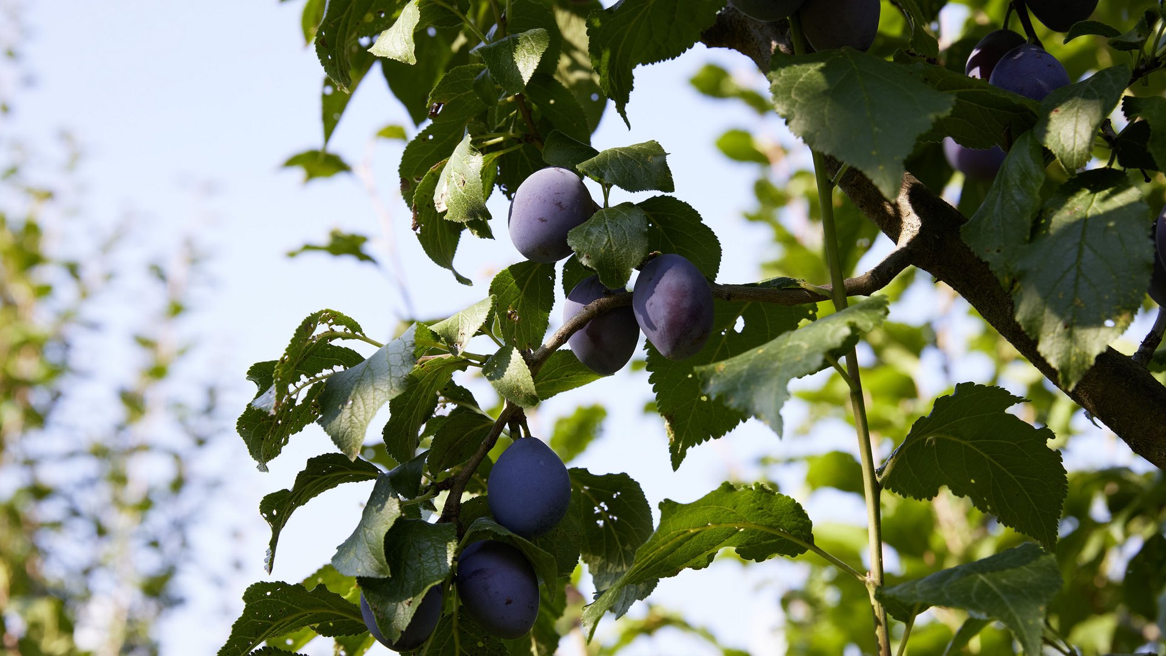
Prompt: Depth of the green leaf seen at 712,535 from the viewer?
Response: Close to 51.3 centimeters.

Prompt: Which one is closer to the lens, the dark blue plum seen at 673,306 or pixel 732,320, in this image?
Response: The dark blue plum seen at 673,306, by the look of it.

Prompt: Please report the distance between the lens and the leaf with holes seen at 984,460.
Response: That's 53.5 centimeters.

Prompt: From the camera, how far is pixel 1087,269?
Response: Approximately 43.2 centimeters.

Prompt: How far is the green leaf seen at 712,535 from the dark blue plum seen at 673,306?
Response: approx 9.4 centimeters

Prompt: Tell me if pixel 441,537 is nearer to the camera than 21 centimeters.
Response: No

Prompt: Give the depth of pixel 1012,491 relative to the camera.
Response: Estimated at 53.5 centimeters.

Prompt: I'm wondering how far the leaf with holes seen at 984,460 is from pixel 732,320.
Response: Close to 12.1 centimeters.

